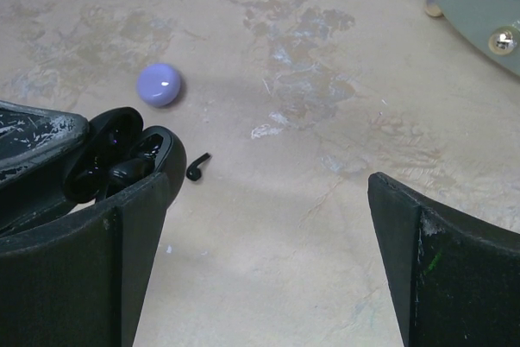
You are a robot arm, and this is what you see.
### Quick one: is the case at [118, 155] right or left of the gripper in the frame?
left

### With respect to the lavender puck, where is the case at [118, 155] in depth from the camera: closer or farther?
closer

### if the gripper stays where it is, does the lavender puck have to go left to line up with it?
no

